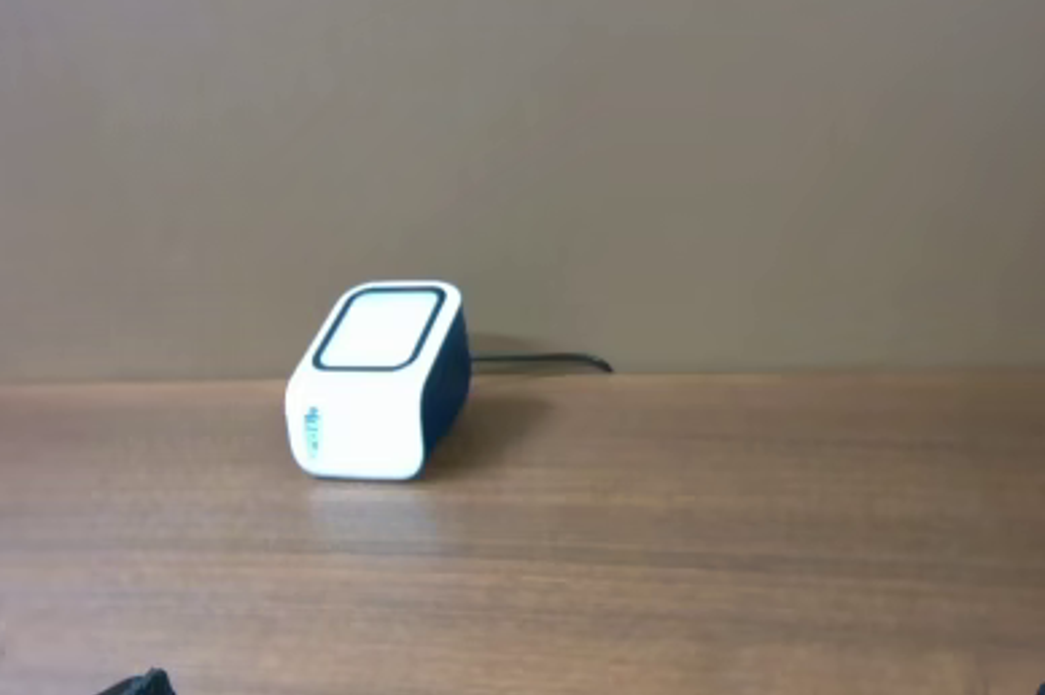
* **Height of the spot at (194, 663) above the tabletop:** 0.0 cm
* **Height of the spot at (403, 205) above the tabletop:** 13.2 cm
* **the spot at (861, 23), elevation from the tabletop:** 22.5 cm
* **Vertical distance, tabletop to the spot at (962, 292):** 5.3 cm
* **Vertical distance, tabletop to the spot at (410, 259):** 9.3 cm
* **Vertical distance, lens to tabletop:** 25.7 cm
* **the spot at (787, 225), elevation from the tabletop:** 10.4 cm
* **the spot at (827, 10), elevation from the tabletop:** 23.4 cm
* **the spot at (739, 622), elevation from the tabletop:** 0.0 cm
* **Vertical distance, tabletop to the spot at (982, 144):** 14.9 cm
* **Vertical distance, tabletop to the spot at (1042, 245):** 8.3 cm
